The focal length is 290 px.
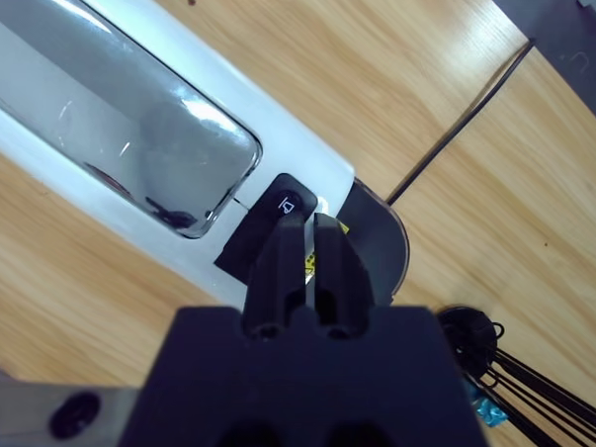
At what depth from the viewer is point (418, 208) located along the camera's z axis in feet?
1.179

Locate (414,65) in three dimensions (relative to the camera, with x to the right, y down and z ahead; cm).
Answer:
(13.6, -18.4, 34.8)

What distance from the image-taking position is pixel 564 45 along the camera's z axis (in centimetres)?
118.5

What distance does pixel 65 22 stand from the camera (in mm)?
109

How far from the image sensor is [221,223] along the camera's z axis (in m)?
0.119

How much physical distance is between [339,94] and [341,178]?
0.249m

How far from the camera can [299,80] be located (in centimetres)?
33.4

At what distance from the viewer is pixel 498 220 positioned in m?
0.372

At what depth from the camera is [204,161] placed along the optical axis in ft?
0.382

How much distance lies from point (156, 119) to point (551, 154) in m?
0.464

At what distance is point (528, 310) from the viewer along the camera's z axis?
0.387 metres

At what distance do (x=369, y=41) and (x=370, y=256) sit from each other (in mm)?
281

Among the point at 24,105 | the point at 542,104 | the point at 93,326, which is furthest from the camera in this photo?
the point at 542,104

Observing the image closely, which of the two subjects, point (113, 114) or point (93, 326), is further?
point (93, 326)

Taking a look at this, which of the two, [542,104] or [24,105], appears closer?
[24,105]

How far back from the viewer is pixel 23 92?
109mm

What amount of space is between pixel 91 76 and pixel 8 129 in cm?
4.0

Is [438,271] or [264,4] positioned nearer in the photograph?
[264,4]

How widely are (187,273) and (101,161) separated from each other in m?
0.055

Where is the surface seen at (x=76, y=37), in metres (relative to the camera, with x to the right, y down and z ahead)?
(-0.082, -0.069, 0.110)

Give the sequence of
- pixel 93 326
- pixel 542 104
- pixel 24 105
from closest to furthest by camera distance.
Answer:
1. pixel 24 105
2. pixel 93 326
3. pixel 542 104

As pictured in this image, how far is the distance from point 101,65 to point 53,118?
1.04 inches

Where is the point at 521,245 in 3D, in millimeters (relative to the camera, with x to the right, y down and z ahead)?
(294, 29, 379)
